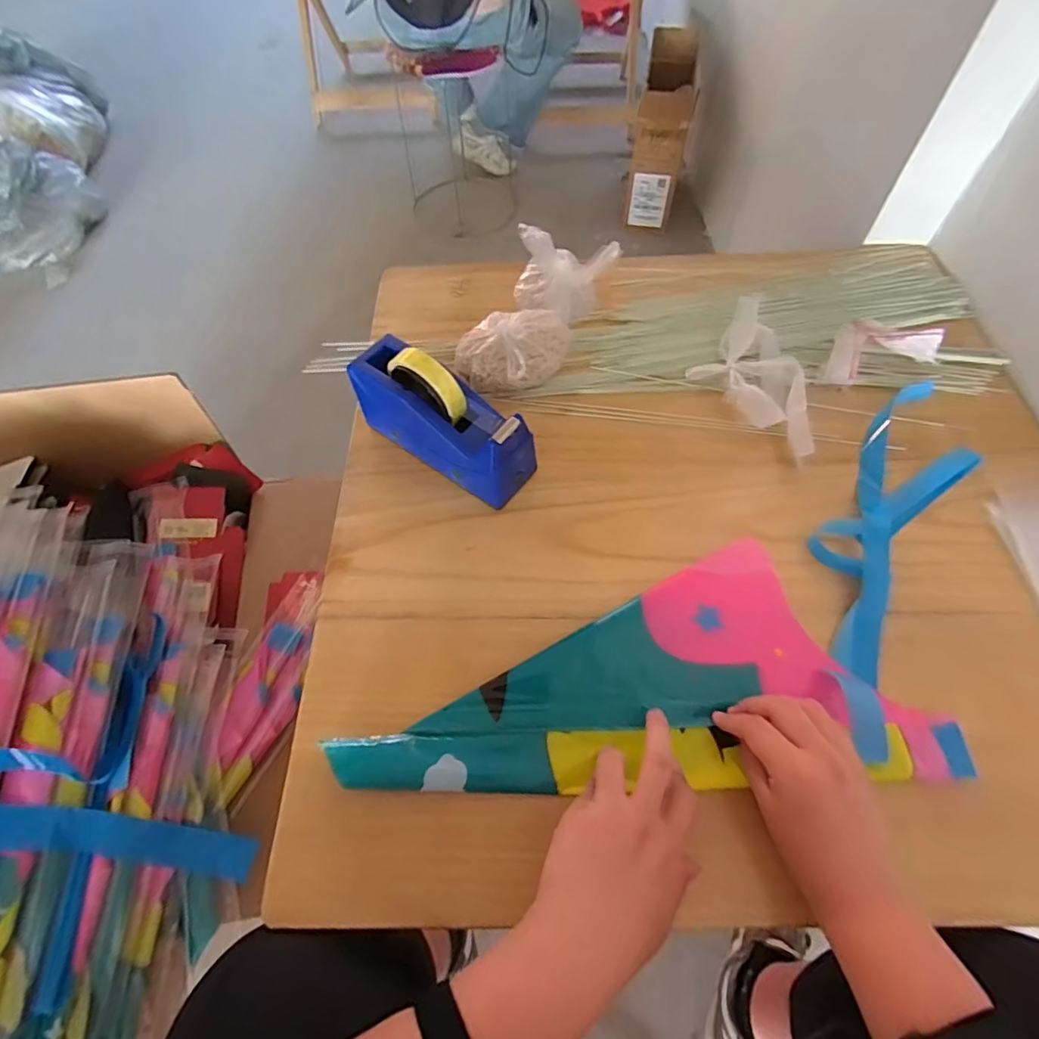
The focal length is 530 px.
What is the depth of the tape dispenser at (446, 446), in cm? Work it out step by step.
Edges: (351, 361), (530, 478)
Real size ≈ 22.7 cm
Size in pixels = sqrt((530 - 351)^2 + (478 - 361)^2) = 214 px
Depth = focal length * real size / size in pixels = 530 * 22.7 / 214 = 56.2 cm
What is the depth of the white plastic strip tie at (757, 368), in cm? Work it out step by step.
Edges: (692, 367), (812, 454)
Real size ≈ 17.2 cm
Size in pixels = sqrt((812 - 692)^2 + (454 - 367)^2) = 148 px
Depth = focal length * real size / size in pixels = 530 * 17.2 / 148 = 61.6 cm
